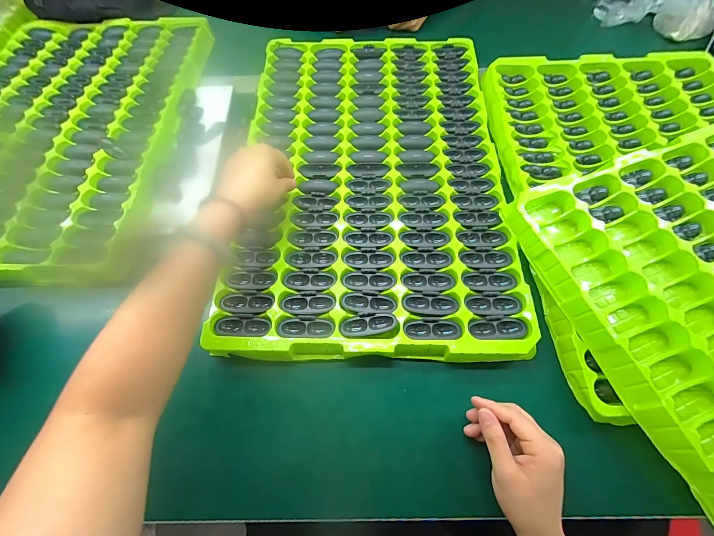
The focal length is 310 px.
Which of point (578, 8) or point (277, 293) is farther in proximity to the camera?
point (578, 8)

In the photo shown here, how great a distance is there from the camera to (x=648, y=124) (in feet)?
1.605

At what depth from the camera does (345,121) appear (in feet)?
1.685

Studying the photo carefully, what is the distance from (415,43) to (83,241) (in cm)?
64.8

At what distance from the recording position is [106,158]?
1.532ft

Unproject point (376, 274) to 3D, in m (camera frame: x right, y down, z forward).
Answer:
(0.026, 0.009, 0.401)

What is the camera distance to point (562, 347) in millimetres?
361

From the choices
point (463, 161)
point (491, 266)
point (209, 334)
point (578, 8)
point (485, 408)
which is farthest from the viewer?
point (578, 8)

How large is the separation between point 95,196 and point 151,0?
1.730 ft

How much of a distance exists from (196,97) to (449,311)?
0.557 m

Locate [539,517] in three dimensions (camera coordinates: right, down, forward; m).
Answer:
(0.155, 0.213, 0.261)

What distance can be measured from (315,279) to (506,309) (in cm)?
23.9

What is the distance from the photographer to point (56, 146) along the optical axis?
0.470 m

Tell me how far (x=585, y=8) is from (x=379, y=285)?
2.619ft

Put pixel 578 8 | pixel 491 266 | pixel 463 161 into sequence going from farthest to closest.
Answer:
pixel 578 8 → pixel 463 161 → pixel 491 266

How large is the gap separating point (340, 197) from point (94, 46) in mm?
628

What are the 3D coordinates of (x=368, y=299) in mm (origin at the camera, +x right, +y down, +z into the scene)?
(15, 40, 385)

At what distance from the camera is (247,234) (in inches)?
16.47

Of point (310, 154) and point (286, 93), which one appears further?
point (286, 93)

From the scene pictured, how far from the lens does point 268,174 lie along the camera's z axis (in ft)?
1.133

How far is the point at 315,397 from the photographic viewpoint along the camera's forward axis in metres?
0.363

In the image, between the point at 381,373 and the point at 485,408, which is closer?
the point at 485,408

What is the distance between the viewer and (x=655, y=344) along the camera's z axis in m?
0.341
